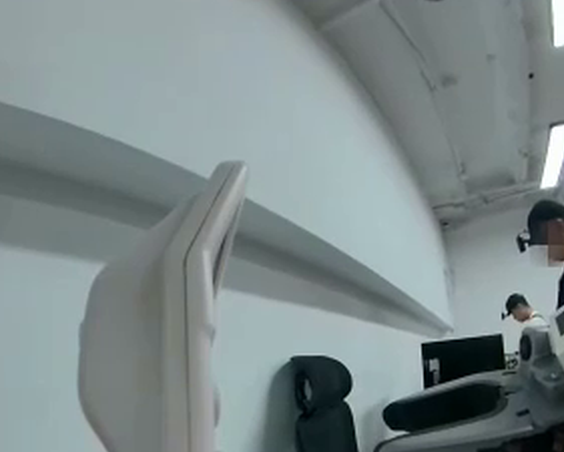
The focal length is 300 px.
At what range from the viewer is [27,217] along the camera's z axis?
1.321 ft

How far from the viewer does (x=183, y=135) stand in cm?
56.1

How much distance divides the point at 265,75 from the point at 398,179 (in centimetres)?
175.9

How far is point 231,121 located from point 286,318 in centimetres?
59.3

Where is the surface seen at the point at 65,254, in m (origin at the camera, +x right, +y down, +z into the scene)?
(-0.369, 0.030, 0.440)

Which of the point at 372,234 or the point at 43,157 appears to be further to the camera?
the point at 372,234

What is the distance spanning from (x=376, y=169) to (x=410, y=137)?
177.9cm

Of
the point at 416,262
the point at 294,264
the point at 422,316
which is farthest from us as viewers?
the point at 422,316

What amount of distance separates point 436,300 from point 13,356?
3.300m

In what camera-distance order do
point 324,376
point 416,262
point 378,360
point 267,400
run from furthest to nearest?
point 416,262 > point 378,360 > point 324,376 > point 267,400

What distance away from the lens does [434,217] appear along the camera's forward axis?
4.536 metres

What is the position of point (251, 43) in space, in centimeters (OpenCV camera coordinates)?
(-6.4, -62.0, 103.8)

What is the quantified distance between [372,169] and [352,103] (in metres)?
0.465

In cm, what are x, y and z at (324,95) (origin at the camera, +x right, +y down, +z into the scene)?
(21.1, -59.9, 149.7)

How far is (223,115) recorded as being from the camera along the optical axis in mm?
702

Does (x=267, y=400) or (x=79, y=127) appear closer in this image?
(x=79, y=127)

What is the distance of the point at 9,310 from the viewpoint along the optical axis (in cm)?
32.5

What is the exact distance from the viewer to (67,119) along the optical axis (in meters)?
0.368

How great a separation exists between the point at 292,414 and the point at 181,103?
89.8 centimetres

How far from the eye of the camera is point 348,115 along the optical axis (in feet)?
5.744

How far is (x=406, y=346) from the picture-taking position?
2.260m

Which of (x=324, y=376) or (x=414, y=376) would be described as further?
(x=414, y=376)

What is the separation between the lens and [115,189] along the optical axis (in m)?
0.553
